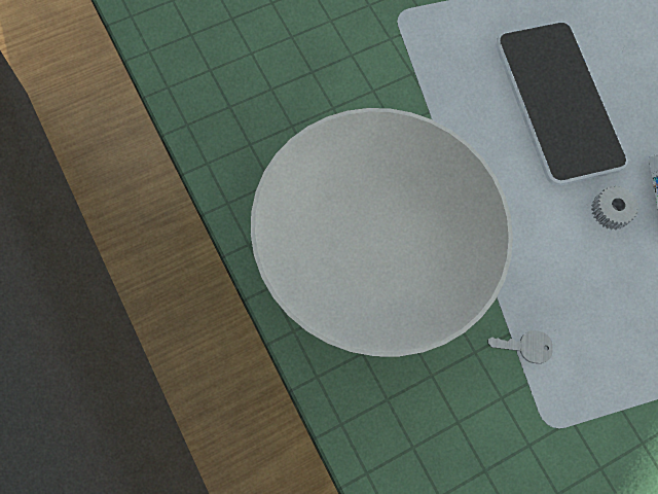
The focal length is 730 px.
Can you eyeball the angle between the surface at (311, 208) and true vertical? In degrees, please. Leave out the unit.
54
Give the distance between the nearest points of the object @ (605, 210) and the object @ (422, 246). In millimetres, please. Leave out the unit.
99
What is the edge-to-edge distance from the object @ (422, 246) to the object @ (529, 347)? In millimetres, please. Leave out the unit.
40
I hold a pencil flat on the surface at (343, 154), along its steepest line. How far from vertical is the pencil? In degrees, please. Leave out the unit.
37
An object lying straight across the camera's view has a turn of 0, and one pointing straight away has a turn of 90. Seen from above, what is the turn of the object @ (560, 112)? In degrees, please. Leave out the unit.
75
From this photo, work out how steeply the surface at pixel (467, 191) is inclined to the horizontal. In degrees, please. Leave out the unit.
58
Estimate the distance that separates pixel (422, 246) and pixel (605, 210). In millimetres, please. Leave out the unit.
146
